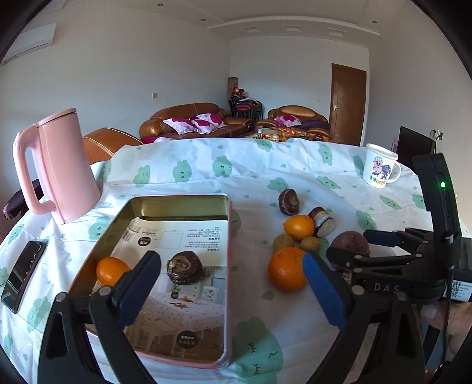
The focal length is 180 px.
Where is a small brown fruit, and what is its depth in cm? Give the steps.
Position in the image: (284, 240)
Edge pixels: (272, 245), (292, 238)
Size in pixels = √((292 - 272)² + (245 - 238)²) = 21 px
True size ≈ 2.5 cm
Depth = focal length × true size / size in pixels = 180 × 2.5 / 21 = 21.4 cm
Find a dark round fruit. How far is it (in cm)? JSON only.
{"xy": [289, 203], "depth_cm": 26.5}
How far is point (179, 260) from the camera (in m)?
0.169
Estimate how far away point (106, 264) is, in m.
0.144
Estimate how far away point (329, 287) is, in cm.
6.9
